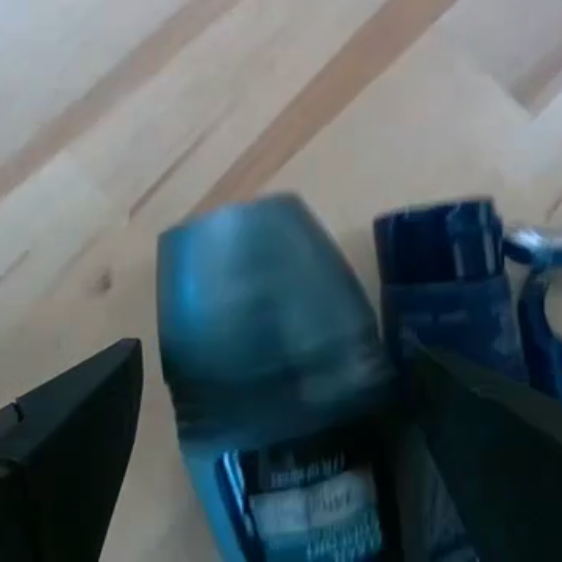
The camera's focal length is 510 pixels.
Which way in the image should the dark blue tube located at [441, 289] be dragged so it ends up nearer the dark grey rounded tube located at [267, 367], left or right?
left

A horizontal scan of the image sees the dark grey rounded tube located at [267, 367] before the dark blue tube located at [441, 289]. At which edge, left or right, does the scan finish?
right

